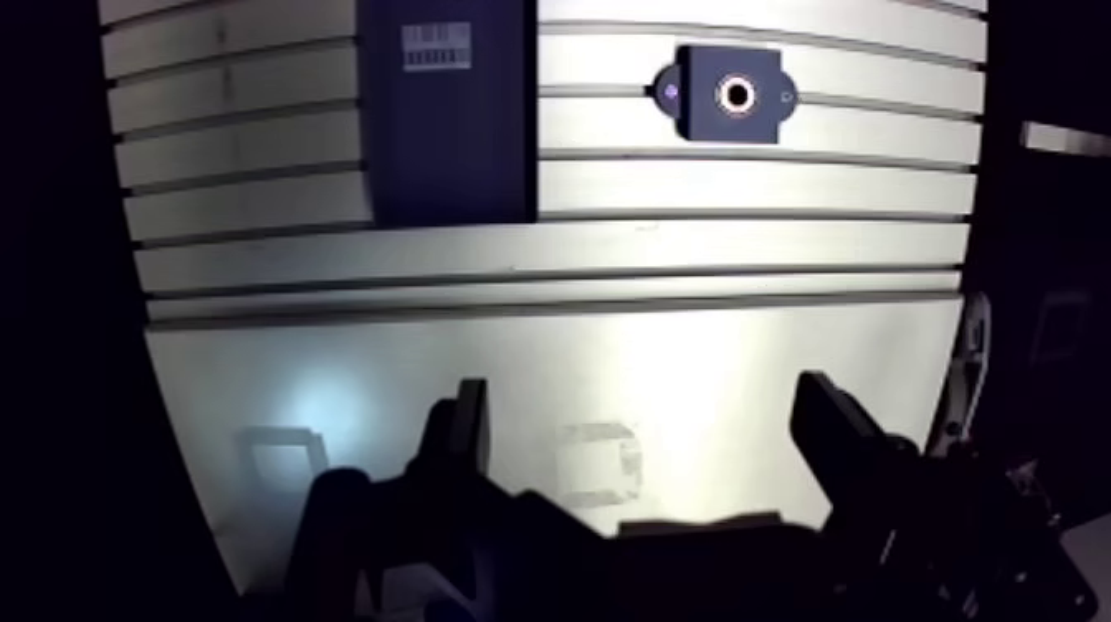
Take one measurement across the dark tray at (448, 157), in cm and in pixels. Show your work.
True span: about 13.0 cm
Edge pixels: (361, 114), (536, 114)
Span in the image = 536 - 361 = 175 px
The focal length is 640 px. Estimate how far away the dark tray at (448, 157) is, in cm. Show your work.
Distance from the camera = focal length * true span / span in the image = 640 * 13.0 / 175 = 47.5 cm
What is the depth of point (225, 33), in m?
0.43
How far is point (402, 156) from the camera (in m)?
0.47
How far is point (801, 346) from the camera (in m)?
0.54
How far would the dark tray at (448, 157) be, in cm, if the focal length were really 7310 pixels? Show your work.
Distance from the camera = focal length * true span / span in the image = 7310 * 13.0 / 175 = 543.0 cm
